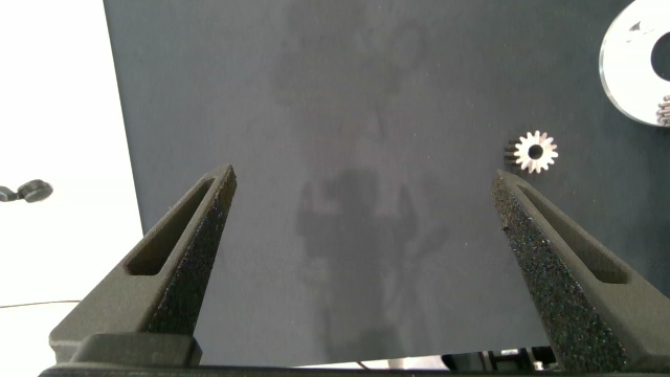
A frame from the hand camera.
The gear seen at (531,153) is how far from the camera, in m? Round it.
Depth: 0.35 m.

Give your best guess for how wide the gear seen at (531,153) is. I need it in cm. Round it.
5 cm or so.

